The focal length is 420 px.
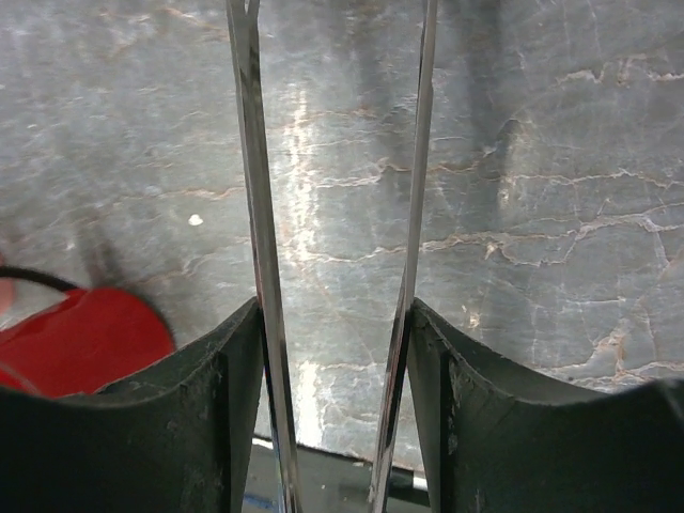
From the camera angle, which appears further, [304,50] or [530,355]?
[530,355]

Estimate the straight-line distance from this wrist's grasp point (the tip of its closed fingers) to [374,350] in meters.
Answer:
0.095

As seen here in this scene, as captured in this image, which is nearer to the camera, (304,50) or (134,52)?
(304,50)

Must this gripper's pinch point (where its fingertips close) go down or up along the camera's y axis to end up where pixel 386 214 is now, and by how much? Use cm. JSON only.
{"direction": "up", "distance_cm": 3.9}

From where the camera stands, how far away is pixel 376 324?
0.750ft

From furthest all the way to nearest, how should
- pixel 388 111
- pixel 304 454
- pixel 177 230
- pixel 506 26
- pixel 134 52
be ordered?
pixel 304 454 > pixel 177 230 > pixel 134 52 > pixel 388 111 > pixel 506 26

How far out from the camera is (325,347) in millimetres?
243

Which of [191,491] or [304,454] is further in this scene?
[304,454]

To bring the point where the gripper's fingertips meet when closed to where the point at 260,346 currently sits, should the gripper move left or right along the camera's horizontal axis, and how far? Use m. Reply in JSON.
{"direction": "left", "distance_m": 0.024}

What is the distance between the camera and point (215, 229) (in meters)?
0.234

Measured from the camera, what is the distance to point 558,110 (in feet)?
0.556

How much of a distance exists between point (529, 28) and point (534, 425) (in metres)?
0.164

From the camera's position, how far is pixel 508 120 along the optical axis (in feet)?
0.577

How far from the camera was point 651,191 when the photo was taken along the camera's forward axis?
0.562 feet

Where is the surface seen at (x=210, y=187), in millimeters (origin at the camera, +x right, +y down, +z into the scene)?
(-70, -38, 225)

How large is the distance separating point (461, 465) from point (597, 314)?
15.0 cm

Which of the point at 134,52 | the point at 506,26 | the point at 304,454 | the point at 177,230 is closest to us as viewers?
the point at 506,26

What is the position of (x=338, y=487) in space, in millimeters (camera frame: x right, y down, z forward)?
(-1, 155, 281)

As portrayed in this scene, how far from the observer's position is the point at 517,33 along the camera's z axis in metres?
0.164

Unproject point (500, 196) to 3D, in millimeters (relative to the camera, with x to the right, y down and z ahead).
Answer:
(72, -28, 188)

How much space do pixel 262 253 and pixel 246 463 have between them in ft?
0.414

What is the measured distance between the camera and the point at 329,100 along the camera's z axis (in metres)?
0.192

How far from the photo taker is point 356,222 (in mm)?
210

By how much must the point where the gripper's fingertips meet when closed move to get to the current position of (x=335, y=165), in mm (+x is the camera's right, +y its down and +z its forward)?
(0, -62, 53)

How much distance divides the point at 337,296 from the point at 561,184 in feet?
0.397

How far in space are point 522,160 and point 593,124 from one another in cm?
3.0

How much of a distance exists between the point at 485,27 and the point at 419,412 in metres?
0.148
